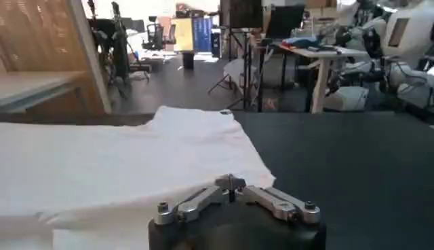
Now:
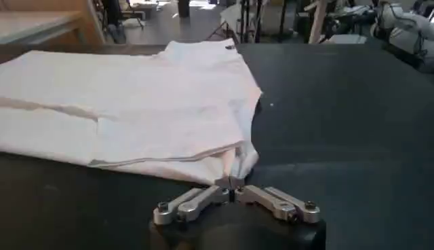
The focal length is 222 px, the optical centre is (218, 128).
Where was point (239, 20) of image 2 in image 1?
[242, 74]
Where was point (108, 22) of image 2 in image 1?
[116, 74]
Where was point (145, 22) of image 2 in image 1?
[151, 74]
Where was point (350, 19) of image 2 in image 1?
[356, 76]
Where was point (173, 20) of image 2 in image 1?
[178, 72]
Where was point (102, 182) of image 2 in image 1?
out of view
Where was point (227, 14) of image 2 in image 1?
[230, 68]
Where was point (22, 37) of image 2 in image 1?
[13, 101]
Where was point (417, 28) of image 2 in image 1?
[428, 85]
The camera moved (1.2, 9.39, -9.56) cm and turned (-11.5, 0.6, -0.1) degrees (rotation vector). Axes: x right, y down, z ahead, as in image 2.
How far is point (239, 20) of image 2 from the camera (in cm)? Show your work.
In image 1: (242, 74)
Lens distortion: small
Without the rotation = (242, 74) rotated by (11.5, -0.6, 0.1) degrees = (241, 24)
Parallax in y = 24 − 20 = 4 px, too small to triangulate
Depth by eye ≈ 306.2 cm
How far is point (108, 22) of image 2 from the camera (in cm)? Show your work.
In image 1: (116, 74)
Lens distortion: small
Without the rotation = (116, 74) rotated by (11.5, -0.6, 0.1) degrees = (106, 23)
Parallax in x = 106 − 108 = -2 px, too small to triangulate
Depth by eye ≈ 375.8 cm
